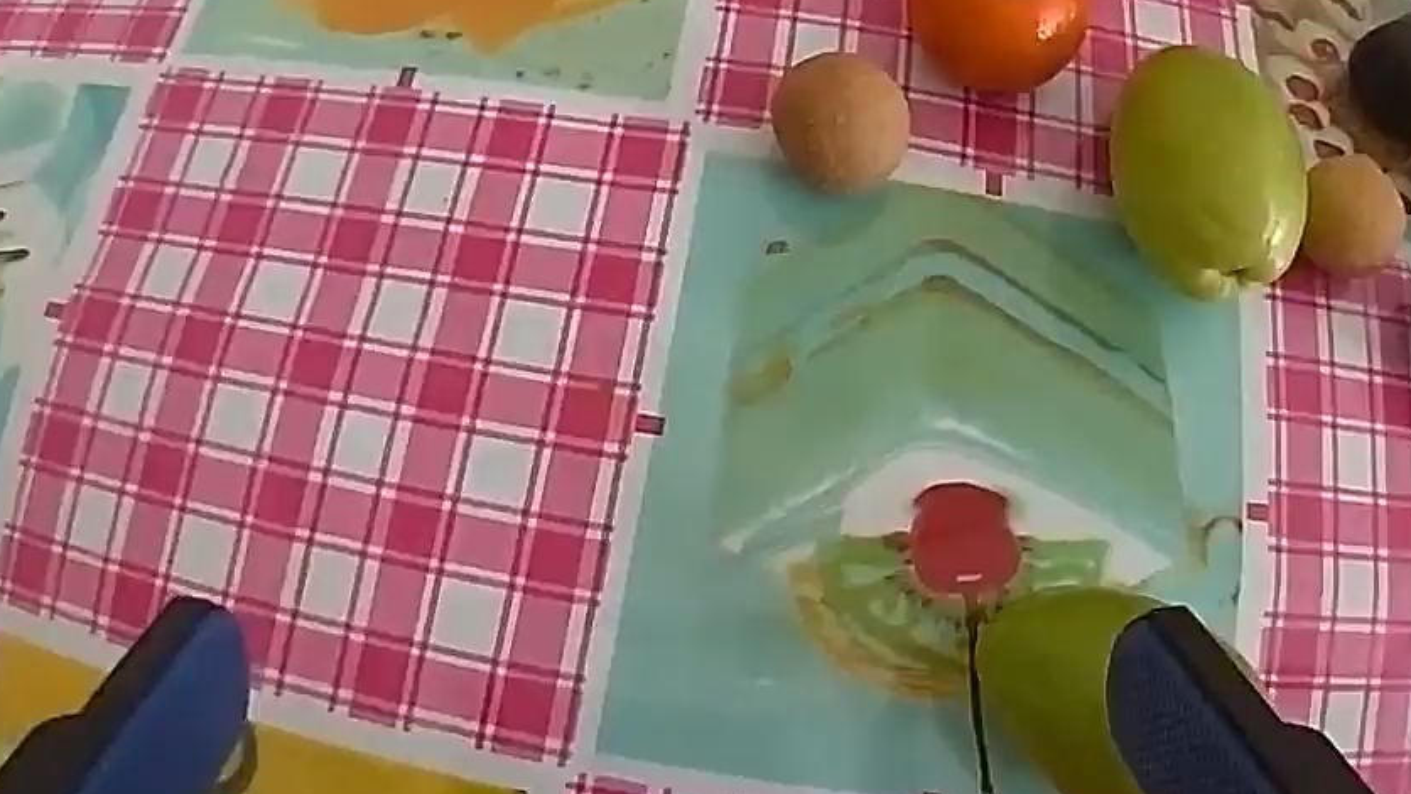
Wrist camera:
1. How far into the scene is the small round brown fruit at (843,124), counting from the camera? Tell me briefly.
Along the camera's viewing axis, the small round brown fruit at (843,124) is 18.2 centimeters out.
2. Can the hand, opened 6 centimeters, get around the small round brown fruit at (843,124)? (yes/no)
yes
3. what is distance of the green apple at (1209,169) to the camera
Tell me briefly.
From the lens, the green apple at (1209,169) is about 16.6 centimeters away.
